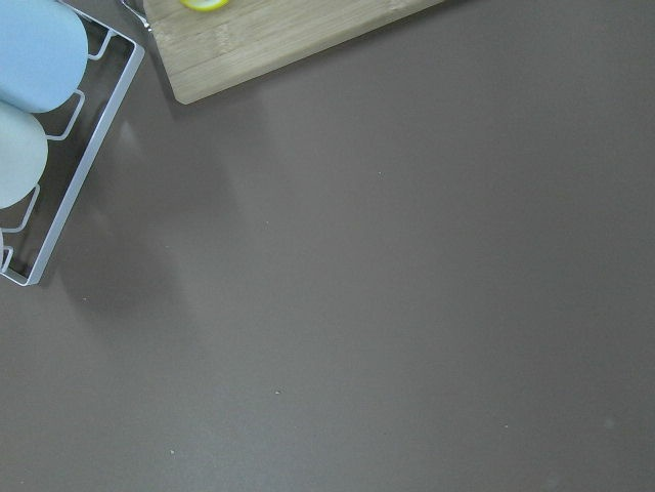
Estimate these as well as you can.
So is point (582, 87) further from the camera than 30 inches, would you say? Answer yes or no. no
Which is further off, point (35, 94) or point (310, 291)? It would be point (310, 291).
camera to point (477, 333) distance pls Around 14.9 inches.
